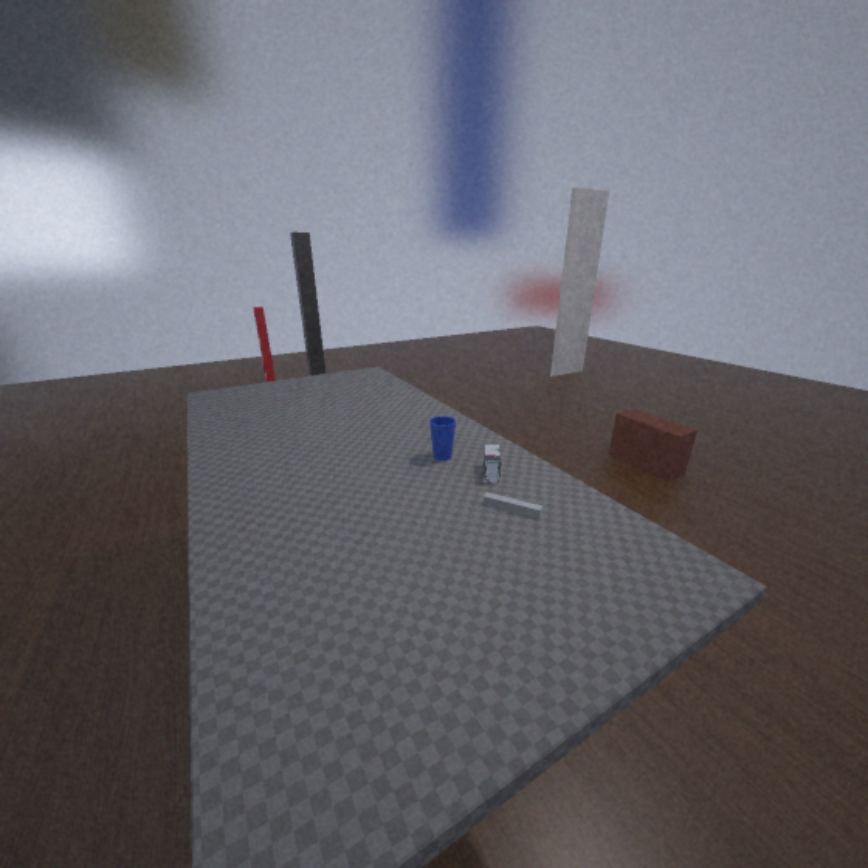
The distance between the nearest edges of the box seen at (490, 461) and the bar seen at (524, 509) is 5.7 centimetres.
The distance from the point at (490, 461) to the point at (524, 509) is 11.5 centimetres.
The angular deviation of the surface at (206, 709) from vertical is 90°.
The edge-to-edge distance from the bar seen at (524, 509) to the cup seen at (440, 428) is 15.4 centimetres.
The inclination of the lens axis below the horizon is 24°.
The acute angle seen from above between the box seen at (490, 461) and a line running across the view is 85°.
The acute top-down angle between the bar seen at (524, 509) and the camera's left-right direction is 26°.
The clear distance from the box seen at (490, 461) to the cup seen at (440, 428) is 6.3 centimetres.
